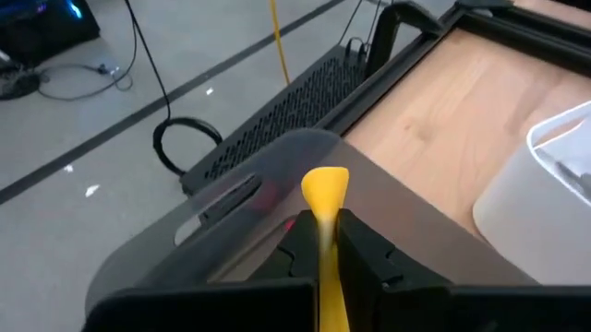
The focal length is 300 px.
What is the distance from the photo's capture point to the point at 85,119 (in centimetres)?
139.7

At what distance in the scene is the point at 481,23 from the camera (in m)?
0.38

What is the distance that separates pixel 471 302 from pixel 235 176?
20.4 cm

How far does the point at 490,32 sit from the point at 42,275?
1357 millimetres

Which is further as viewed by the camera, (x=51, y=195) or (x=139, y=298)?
(x=51, y=195)

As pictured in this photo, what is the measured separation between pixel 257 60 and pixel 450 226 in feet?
5.50

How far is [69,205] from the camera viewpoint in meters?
1.13

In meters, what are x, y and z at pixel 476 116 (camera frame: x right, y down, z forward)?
(0.177, -0.052, 0.296)

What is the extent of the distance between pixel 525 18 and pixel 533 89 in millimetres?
131

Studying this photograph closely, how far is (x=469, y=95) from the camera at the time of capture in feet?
1.03

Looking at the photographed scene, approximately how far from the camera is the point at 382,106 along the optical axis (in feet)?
0.98

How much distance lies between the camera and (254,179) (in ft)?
0.73

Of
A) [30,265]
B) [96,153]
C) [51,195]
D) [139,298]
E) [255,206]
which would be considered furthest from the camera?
[96,153]

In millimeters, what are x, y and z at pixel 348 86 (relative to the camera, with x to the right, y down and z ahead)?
(123, -203, 731)

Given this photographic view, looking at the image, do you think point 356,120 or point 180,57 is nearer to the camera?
point 356,120

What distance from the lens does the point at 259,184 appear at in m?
0.22

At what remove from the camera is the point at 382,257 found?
7.0cm

